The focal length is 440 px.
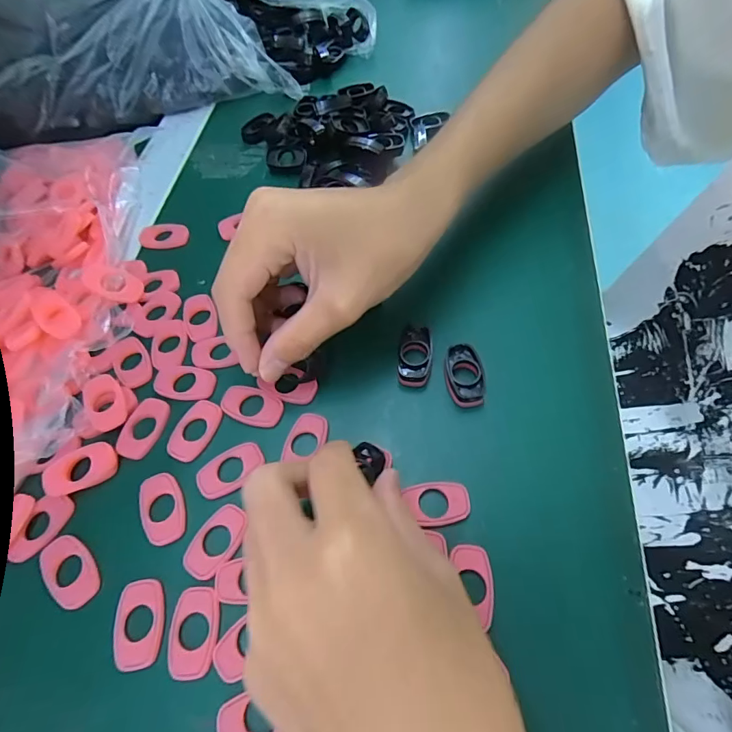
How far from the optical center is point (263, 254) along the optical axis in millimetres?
180

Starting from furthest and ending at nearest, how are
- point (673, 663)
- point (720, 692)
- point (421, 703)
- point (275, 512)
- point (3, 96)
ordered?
point (3, 96)
point (673, 663)
point (720, 692)
point (275, 512)
point (421, 703)

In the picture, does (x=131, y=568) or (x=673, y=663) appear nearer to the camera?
(x=131, y=568)

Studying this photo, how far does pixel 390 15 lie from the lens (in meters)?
0.47

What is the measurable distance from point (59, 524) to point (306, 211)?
0.18 m

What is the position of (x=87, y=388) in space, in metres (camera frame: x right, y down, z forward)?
(-0.146, 0.012, 0.231)

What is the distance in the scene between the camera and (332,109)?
1.088ft

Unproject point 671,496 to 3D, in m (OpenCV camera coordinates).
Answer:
(0.198, 0.085, 0.285)

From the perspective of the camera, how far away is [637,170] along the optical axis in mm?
440

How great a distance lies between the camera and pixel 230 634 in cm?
17.5

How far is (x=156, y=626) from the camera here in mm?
180

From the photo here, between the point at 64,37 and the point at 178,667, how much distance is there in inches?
18.80

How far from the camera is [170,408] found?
9.09 inches

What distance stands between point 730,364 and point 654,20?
196mm

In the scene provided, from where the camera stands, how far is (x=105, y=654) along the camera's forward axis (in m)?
0.18

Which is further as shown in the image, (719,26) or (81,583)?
(719,26)

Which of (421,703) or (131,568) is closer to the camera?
(421,703)

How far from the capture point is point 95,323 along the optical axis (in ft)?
0.84

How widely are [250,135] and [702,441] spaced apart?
388 mm

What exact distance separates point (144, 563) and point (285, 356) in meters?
0.11

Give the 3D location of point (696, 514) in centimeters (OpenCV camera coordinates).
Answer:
(20.4, 9.1, 27.1)

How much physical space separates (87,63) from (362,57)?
0.772 feet

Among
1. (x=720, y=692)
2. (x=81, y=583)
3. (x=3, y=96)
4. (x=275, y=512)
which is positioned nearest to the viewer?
(x=275, y=512)
